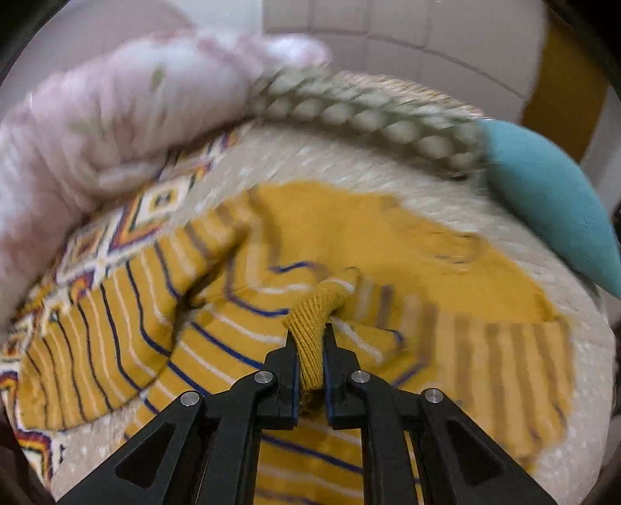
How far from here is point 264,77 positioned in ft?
1.100

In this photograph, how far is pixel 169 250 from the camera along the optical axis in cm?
17.1

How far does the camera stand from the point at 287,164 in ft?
0.963

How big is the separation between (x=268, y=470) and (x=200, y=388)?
6.7cm

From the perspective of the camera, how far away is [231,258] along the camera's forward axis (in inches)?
7.00

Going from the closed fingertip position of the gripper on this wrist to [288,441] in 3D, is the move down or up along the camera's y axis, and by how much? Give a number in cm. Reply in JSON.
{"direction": "down", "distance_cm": 5.4}

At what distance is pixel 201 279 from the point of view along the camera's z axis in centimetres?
16.6

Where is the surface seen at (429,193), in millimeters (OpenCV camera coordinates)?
(157, -93, 265)

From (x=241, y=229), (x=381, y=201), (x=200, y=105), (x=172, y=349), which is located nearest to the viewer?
(x=172, y=349)

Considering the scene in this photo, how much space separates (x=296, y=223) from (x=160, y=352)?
0.478 ft

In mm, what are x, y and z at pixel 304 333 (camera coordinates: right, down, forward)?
(-1, 29, 102)

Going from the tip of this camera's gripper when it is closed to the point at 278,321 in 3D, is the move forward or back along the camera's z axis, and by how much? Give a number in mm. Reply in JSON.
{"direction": "forward", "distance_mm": 23}

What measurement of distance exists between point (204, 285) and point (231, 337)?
1.85 inches

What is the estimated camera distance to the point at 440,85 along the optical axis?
3.785ft

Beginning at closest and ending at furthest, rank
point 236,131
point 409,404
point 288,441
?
point 409,404 < point 288,441 < point 236,131

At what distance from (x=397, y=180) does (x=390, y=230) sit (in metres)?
0.125

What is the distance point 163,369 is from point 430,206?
0.310m

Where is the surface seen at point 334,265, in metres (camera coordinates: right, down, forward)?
(0.021, -0.001, 0.177)

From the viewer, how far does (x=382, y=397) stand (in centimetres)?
6.5

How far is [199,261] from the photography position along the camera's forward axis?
0.541 feet

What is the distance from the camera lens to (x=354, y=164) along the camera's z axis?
0.966ft

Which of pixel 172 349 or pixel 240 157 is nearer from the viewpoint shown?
pixel 172 349

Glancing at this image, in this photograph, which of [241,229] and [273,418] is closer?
[273,418]

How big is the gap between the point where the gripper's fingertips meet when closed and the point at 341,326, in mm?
18

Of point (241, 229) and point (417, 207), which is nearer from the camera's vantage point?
point (241, 229)

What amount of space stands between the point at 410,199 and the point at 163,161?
14.72 inches

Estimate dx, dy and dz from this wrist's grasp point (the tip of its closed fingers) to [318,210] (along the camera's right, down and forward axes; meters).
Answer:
(0.008, -0.084, 0.071)
